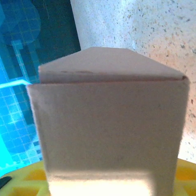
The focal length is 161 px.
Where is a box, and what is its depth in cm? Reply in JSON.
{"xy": [108, 118], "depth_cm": 4.6}
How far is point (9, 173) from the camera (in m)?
0.066
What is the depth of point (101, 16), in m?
0.278
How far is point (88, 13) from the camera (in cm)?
35.7
